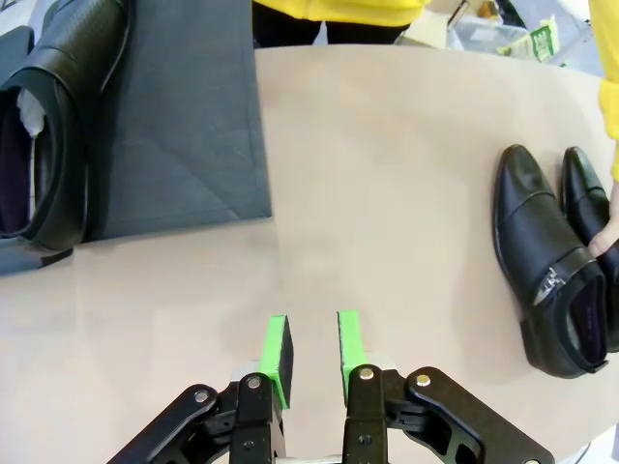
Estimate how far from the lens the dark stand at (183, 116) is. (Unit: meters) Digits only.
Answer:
0.262
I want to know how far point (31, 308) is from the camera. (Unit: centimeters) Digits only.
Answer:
30.1
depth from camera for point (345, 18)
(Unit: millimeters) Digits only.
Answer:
465
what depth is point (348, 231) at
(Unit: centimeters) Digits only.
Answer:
34.8
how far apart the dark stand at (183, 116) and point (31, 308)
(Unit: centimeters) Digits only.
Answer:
28.1
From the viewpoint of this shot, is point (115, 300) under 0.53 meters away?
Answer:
Yes.
